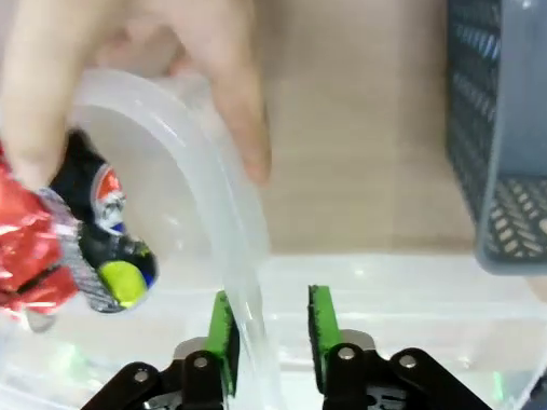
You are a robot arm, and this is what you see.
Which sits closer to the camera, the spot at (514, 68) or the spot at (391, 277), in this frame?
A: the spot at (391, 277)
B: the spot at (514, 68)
B
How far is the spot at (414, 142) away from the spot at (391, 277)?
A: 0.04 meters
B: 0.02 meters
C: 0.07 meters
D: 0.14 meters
D
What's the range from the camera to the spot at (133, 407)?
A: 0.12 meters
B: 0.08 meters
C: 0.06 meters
B
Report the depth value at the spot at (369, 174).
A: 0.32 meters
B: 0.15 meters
A
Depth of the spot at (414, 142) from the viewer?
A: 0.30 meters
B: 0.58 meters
A
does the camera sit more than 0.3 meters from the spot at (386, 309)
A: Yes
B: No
A
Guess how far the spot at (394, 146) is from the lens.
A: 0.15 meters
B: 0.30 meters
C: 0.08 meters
B
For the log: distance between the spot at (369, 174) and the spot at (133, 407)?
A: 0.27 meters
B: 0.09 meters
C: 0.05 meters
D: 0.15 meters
A
